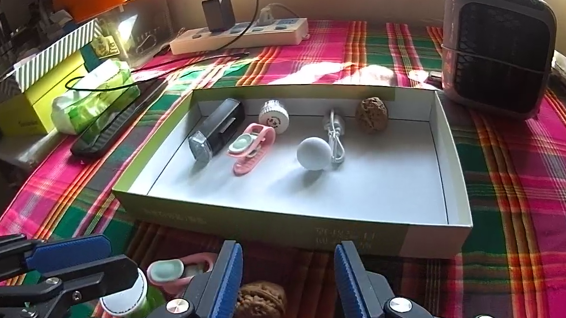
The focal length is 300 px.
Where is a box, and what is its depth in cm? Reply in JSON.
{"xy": [396, 198], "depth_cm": 19.8}
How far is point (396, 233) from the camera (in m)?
0.149
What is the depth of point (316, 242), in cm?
17.3
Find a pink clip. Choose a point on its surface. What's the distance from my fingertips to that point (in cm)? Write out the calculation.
Where the fingertips would meet: at (287, 256), depth ~ 12.9 cm
Pink clip: at (251, 157), depth ~ 24.4 cm
Forward = object depth - fingertip depth = 24.4 - 12.9 = 11.5 cm
Right of the fingertips ~ -2.9 cm
Down from the fingertips ~ -5.1 cm
Straight-line distance = sqrt(forward**2 + right**2 + down**2) = sqrt(11.5**2 + (-2.9)**2 + (-5.1)**2) = 12.9 cm
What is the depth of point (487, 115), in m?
0.249
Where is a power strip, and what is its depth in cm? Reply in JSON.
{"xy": [291, 31], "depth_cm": 41.9}
